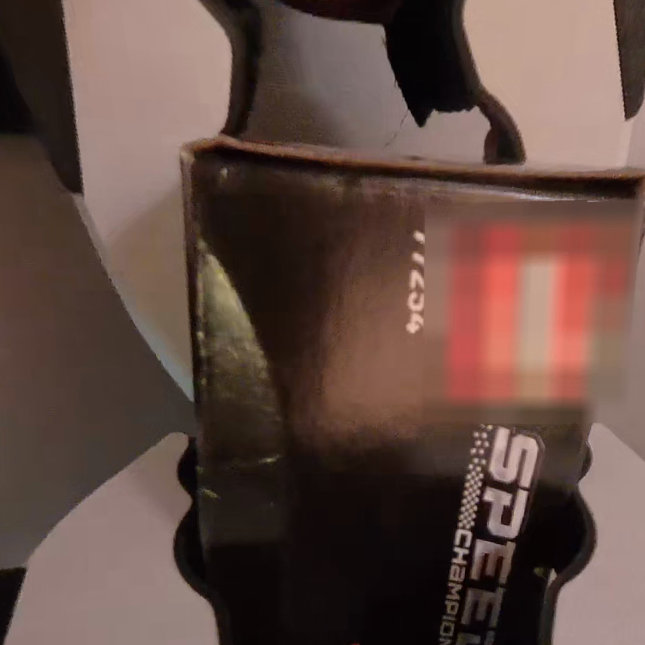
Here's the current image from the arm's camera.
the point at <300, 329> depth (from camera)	78 mm
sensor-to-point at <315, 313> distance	78 mm
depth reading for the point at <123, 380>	238 mm
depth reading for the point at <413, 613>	82 mm
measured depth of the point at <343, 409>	79 mm
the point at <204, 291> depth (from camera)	78 mm
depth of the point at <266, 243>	77 mm
